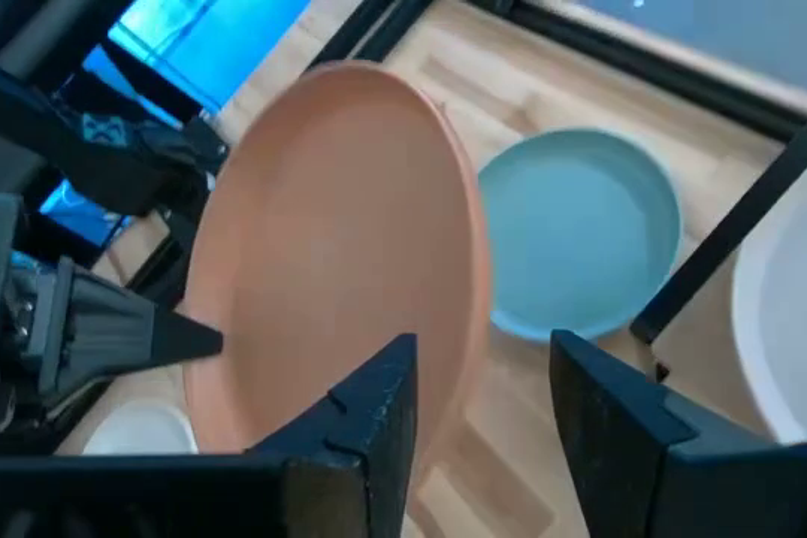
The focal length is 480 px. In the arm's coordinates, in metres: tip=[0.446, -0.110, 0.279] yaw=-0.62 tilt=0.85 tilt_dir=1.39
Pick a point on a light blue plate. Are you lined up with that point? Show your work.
Light blue plate: at (580, 224)
Going straight down, the gripper lands at: (625, 431)
Offset right in the picture ~ -0.014 m
Offset up in the picture ~ 0.166 m
Picture right, in the arm's axes = (cos(yaw), sin(yaw)) = (cos(-0.62), sin(-0.62)) = (0.814, -0.581)
Picture up, in the arm's axes = (-sin(yaw), cos(yaw)) = (0.581, 0.814)
Move = offset right * picture right + offset up * picture up = -0.014 * (0.814, -0.581) + 0.166 * (0.581, 0.814) = (0.085, 0.143) m
New position = tip + move = (0.446, -0.110) + (0.085, 0.143) = (0.531, 0.033) m
Length of the move = sqrt(0.085**2 + 0.143**2) = 0.166 m
Lined up (within 0.02 m)? 0.166 >= 0.02, so no
